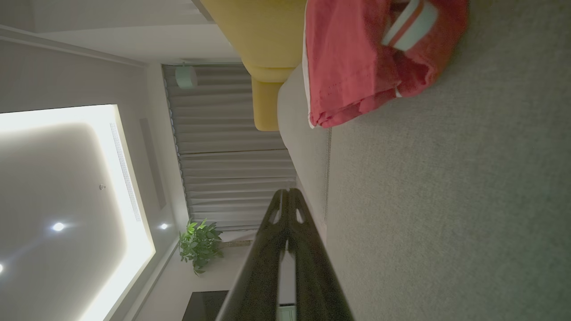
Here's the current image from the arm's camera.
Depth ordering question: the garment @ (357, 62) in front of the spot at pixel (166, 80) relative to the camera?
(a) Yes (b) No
a
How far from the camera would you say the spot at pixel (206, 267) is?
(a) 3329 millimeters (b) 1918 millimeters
a
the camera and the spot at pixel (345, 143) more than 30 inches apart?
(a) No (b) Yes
a
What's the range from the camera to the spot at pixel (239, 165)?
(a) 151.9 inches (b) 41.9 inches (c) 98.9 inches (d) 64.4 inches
a
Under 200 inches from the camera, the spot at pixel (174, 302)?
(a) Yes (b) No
a
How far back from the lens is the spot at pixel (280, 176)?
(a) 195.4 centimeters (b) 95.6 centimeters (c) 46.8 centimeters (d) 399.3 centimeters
d
